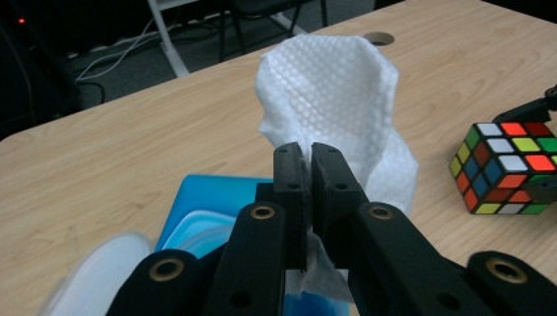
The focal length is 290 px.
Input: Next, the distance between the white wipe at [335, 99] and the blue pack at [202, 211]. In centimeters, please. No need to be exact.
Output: 11 centimeters
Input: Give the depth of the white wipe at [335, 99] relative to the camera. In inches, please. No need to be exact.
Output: 5 inches
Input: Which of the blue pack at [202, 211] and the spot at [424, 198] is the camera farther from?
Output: The spot at [424, 198]
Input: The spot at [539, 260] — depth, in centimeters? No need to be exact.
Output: 22 centimeters
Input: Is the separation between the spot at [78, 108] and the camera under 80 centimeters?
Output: No
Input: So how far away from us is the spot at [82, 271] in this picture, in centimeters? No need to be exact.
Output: 17 centimeters
